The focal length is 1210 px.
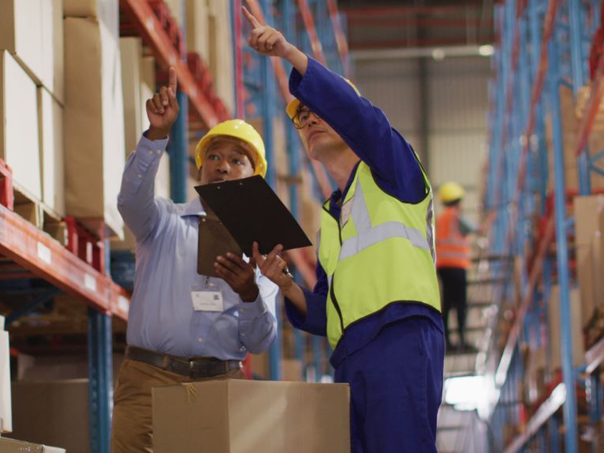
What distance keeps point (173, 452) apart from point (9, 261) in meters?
2.62

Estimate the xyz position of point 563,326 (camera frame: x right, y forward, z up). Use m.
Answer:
(2.48, 11.50, -0.95)

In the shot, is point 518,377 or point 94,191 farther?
point 518,377

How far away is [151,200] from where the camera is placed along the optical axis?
16.7 feet

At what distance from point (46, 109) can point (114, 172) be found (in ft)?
2.22

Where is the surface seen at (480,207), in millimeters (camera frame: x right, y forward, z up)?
(4098, 27805, 429)

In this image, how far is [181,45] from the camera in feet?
27.5

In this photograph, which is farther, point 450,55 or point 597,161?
point 450,55

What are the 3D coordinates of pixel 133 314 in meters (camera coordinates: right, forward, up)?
(-0.73, 5.20, -0.38)

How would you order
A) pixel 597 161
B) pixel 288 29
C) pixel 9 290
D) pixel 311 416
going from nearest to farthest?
pixel 311 416 < pixel 9 290 < pixel 597 161 < pixel 288 29

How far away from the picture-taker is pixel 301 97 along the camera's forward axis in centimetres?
360

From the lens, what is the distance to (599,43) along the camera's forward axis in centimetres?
992

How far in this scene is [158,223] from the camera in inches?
207

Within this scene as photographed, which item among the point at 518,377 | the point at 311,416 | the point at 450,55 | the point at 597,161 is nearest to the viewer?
the point at 311,416

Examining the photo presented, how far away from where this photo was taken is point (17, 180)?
5.34 m

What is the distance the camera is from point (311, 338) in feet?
61.0

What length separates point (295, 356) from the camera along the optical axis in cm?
1605

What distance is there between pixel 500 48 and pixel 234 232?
20.7m

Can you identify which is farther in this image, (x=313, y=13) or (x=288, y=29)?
(x=313, y=13)

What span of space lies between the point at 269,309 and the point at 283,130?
37.6ft

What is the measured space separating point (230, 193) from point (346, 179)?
0.42m

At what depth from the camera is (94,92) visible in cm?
618

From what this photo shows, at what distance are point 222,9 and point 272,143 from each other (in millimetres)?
1804
